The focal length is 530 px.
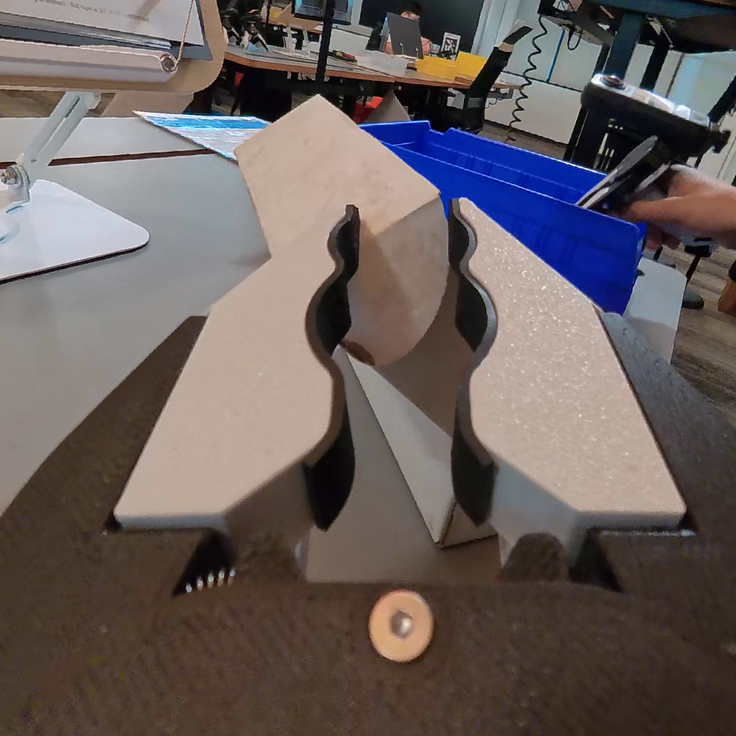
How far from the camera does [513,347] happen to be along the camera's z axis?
8.7 centimetres

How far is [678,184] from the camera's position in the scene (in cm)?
43.7

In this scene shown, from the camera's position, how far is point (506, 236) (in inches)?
4.41

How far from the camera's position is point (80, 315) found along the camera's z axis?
1.080ft

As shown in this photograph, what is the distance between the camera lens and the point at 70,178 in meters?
0.501

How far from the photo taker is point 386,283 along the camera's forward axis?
0.147 metres

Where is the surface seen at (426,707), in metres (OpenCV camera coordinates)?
(0.006, 0.028, 0.051)

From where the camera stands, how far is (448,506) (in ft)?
0.796

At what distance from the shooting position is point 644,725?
0.161 ft

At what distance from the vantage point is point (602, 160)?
2.009 m
